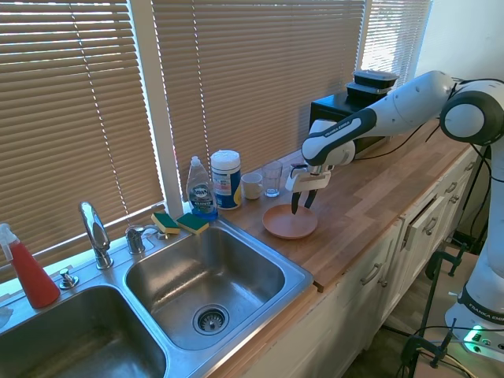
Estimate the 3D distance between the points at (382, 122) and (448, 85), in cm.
15.7
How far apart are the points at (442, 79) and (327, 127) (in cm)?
36.3
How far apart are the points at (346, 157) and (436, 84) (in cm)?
32.5
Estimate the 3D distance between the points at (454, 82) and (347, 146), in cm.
32.3
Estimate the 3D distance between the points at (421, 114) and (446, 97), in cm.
6.1
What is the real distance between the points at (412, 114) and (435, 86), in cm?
7.6
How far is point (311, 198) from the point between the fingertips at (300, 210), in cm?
6.0
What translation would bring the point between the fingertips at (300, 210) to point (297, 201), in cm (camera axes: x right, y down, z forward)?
-2.0, -3.5, -5.4
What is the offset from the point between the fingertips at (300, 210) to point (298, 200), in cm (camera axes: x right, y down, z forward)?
-1.7, -4.0, -5.5
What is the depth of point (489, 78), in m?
0.714
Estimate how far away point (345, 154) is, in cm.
96.8
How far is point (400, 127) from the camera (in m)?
0.798
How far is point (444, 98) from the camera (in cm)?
70.8
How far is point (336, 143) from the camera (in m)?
0.876
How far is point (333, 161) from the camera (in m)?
0.958
